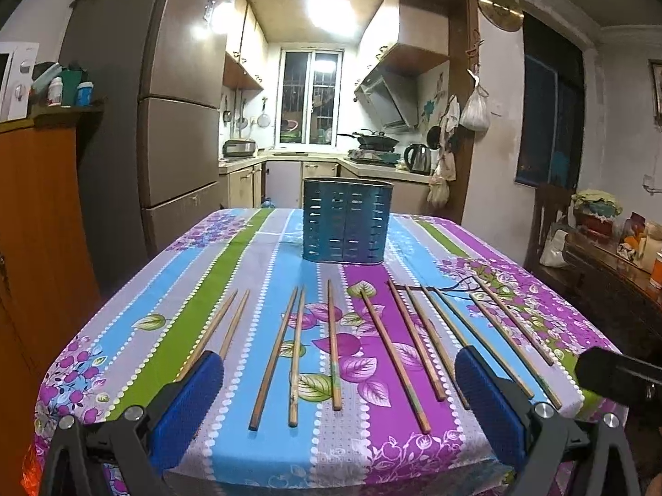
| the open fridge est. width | No open fridge in this image |
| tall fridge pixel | x=172, y=124 |
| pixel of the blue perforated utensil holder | x=346, y=221 |
